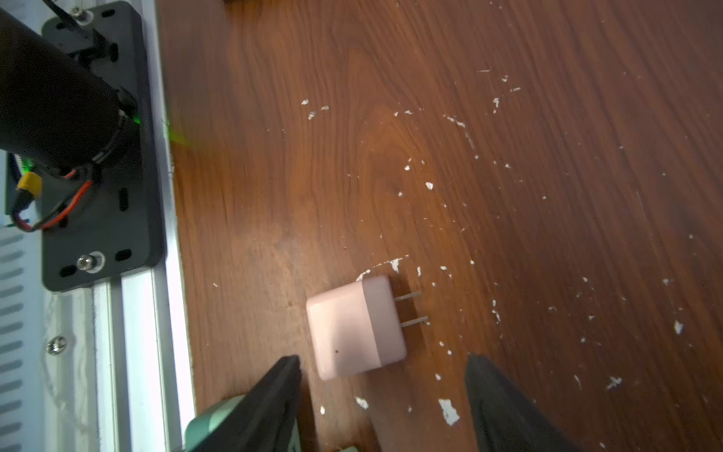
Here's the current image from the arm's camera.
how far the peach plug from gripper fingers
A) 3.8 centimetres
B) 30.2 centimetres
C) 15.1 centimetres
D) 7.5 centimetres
A
